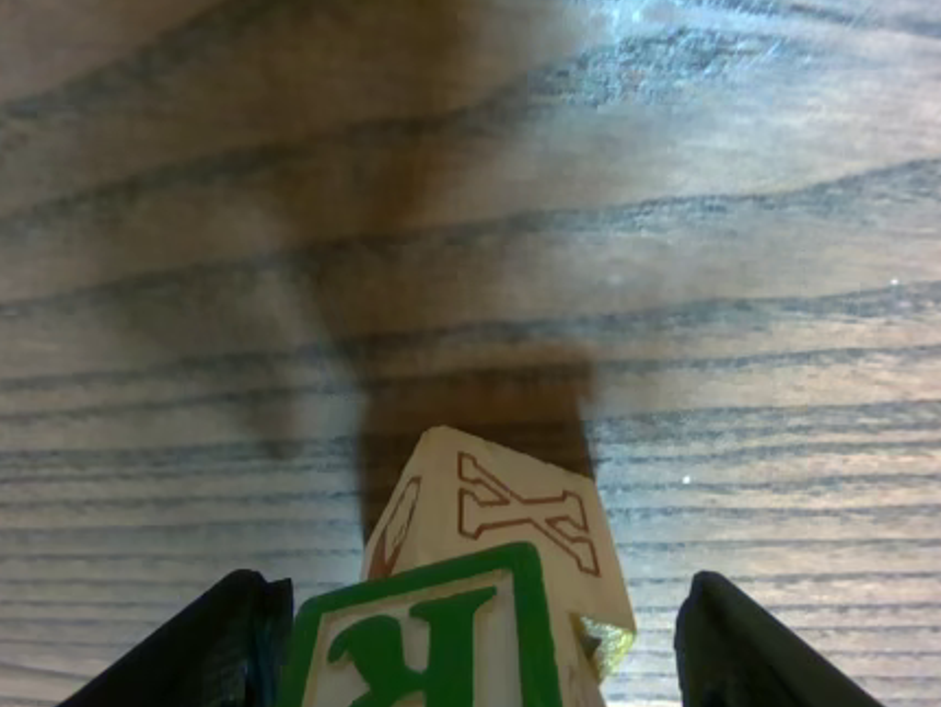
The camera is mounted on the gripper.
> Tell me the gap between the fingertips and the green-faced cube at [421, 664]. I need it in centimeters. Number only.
2.6
